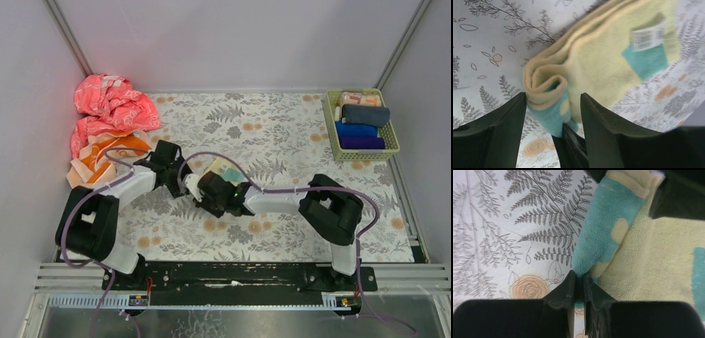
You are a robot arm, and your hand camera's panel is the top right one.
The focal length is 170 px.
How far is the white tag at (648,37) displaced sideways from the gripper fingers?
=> 10.1 cm right
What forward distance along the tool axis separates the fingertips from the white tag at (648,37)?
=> 6.6 cm
